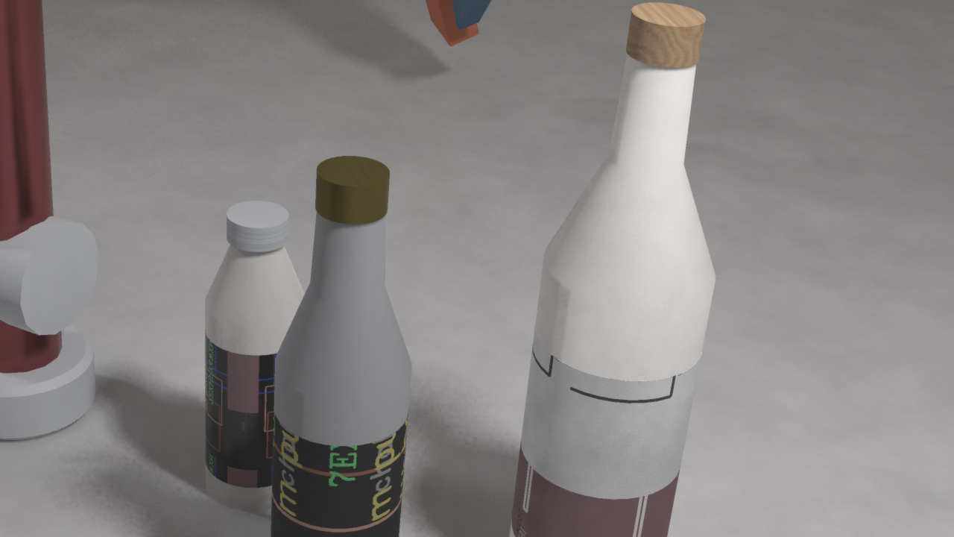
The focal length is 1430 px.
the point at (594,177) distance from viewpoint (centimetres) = 61.2
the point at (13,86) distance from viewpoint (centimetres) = 70.8
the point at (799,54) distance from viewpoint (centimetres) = 148.4
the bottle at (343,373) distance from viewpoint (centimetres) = 60.0
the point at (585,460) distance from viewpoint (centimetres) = 63.6
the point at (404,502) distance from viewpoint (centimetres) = 76.8
